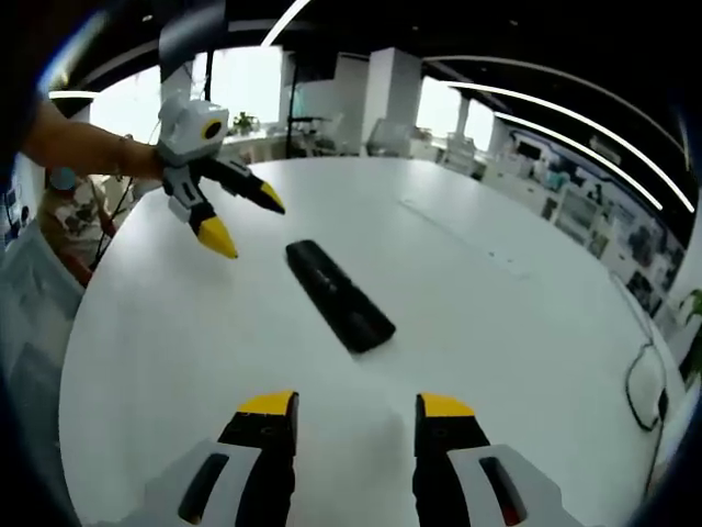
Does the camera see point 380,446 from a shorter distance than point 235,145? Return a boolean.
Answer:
true
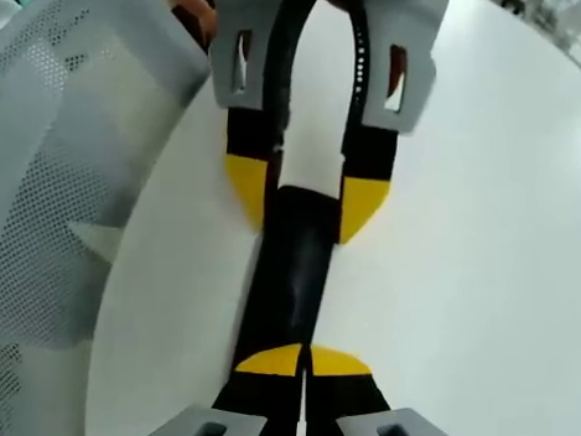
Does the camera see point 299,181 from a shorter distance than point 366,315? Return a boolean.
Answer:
false
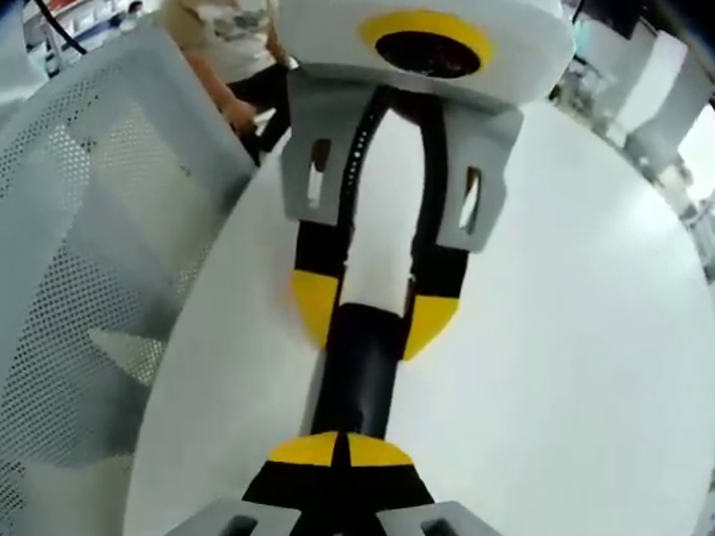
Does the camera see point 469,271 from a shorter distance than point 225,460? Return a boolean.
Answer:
false
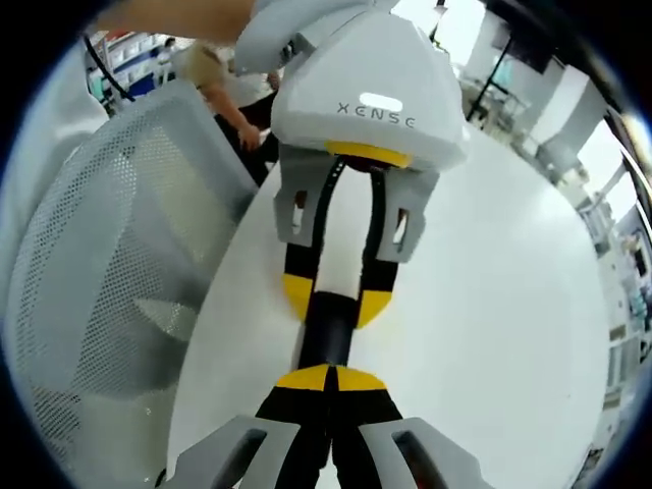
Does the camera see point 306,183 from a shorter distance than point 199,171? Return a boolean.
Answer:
true
